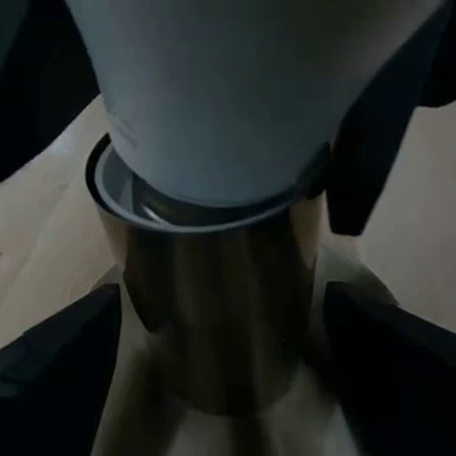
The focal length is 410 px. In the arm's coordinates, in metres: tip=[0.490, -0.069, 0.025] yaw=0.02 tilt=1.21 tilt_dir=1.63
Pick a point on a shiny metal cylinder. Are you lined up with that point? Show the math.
Shiny metal cylinder: at (209, 316)
Where the gripper would land if it went straight down: (228, 355)
Gap right in the picture ≈ -0.003 m
Gap up in the picture ≈ -0.017 m, ignoring height (the point only appears above the landing spot because of the viewpoint)
Picture right, in the arm's axes = (cos(yaw), sin(yaw)) = (cos(0.02), sin(0.02)) = (1.000, 0.020)
Picture up, in the arm's axes = (-sin(yaw), cos(yaw)) = (-0.020, 1.000)
Move = gap right * picture right + gap up * picture up = -0.003 * (1.000, 0.020) + (-0.017) * (-0.020, 1.000) = (-0.003, -0.017) m
Target = tip + move = (0.490, -0.069) + (-0.003, -0.017) = (0.487, -0.086) m
Distance to move = sqrt((-0.003)^2 + (-0.017)^2) = 0.017 m
Lined up (within 0.02 m)? 0.017 < 0.02, so yes
